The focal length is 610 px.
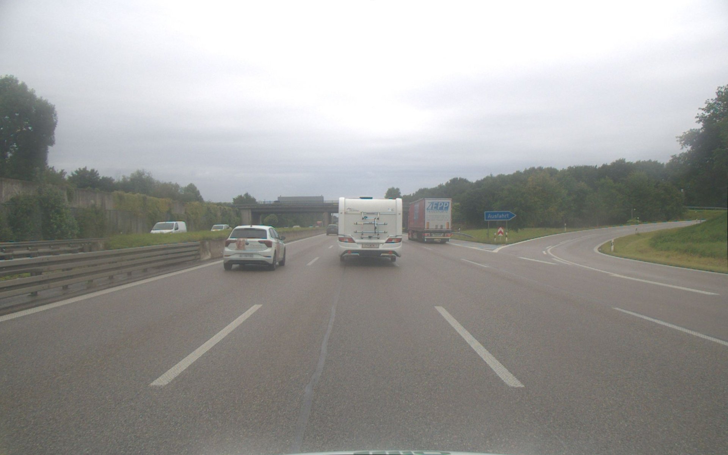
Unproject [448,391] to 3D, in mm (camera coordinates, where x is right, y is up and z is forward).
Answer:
(752, -1533, 5864)

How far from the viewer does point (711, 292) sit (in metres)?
15.0

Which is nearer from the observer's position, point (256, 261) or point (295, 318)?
point (295, 318)

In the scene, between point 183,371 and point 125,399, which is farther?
point 183,371

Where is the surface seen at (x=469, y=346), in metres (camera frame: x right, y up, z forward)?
(1.29, -1.52, 7.96)

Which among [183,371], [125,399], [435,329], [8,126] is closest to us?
[125,399]

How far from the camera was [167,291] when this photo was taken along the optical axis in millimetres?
14177

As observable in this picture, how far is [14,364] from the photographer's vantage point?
6649 mm

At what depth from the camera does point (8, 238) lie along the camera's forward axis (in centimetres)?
5467

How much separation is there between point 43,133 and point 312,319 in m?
67.0

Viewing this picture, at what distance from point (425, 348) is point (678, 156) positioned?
223 ft

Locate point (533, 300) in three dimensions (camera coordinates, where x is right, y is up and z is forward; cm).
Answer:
(346, -155, 1296)

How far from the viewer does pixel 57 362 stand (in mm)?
6707

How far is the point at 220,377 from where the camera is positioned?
20.5 ft

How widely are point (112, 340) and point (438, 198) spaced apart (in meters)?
47.8

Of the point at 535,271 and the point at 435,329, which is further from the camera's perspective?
the point at 535,271

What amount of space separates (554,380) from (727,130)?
5410 centimetres

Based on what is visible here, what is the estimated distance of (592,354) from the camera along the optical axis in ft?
24.9

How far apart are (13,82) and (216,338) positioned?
71.7 meters

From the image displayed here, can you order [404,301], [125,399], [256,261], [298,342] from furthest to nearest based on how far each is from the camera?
[256,261] > [404,301] > [298,342] > [125,399]

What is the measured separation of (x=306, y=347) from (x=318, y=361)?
94 centimetres

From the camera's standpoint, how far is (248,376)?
6.26 metres

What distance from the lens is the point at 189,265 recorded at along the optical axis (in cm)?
2268
